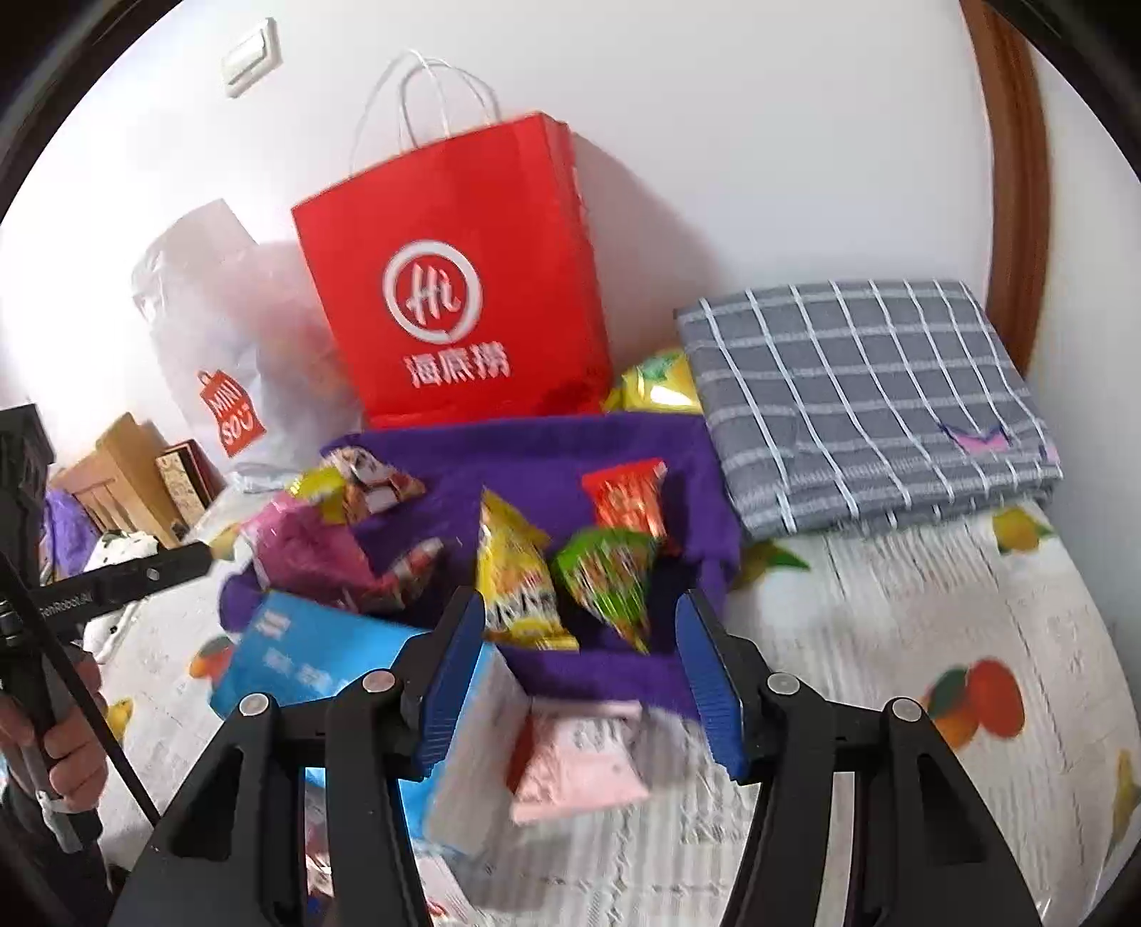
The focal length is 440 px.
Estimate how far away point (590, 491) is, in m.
0.284
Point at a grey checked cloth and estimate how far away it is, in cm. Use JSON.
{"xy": [869, 403], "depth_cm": 28.3}
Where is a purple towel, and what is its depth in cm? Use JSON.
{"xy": [533, 461], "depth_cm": 35.6}
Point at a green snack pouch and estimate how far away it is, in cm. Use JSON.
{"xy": [604, 565], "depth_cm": 19.4}
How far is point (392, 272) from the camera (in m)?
0.290
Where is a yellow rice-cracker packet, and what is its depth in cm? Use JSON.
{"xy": [513, 577], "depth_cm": 21.3}
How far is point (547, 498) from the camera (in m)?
0.318
